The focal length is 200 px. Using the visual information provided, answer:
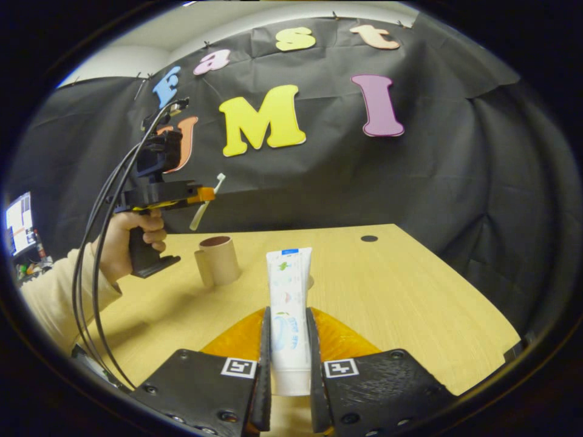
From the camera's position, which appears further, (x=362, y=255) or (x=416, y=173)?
(x=416, y=173)

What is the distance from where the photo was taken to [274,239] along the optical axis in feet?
2.126

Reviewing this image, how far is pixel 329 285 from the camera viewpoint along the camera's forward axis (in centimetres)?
34.1

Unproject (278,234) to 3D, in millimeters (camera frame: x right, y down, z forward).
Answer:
(-47, 66, 701)

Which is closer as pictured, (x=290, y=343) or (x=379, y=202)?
(x=290, y=343)

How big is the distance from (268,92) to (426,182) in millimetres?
742

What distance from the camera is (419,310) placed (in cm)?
21.6

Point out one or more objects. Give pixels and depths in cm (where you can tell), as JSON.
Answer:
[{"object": "lit monitor", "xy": [18, 221]}, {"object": "light sleeve", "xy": [61, 291]}, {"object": "white toothpaste tube", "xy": [288, 285]}, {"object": "toothbrush", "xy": [202, 209]}, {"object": "tan cup", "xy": [218, 261], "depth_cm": 36.0}, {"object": "wooden desktop", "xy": [388, 291], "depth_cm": 28.6}]

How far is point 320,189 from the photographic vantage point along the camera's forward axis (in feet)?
2.265

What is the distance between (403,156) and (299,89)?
49.7 centimetres

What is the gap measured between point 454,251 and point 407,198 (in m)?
0.329

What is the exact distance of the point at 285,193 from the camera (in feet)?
2.363

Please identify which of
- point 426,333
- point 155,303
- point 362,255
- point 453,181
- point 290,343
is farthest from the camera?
point 453,181

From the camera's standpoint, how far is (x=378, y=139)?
0.575 meters

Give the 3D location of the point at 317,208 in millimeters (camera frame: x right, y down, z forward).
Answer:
(97, -42, 715)

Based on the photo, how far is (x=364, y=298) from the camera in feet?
0.923

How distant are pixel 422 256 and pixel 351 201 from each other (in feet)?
1.174

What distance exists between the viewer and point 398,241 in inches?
19.69
